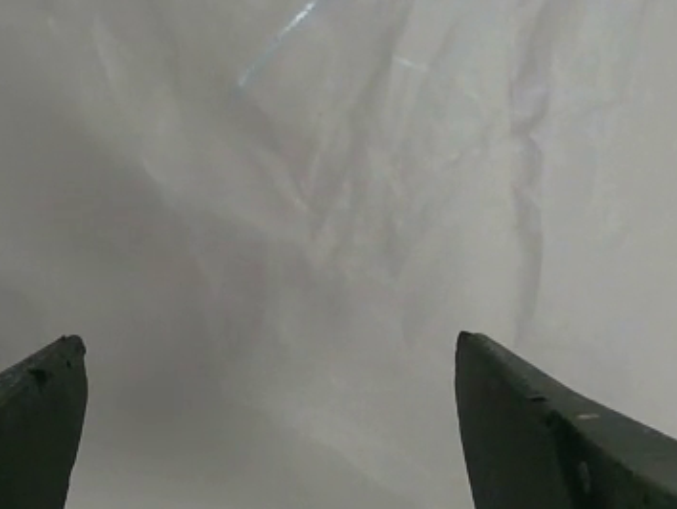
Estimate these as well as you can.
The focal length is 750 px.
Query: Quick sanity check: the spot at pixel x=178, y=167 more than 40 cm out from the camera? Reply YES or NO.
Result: NO
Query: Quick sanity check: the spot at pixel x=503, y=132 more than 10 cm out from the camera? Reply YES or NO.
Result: YES
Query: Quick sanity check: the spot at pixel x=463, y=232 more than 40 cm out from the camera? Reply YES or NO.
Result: NO
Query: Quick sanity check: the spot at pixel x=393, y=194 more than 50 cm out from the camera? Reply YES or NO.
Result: NO
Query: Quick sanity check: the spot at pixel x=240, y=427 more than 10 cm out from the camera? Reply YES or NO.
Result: YES
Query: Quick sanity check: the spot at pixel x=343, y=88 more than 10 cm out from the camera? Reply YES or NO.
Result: YES
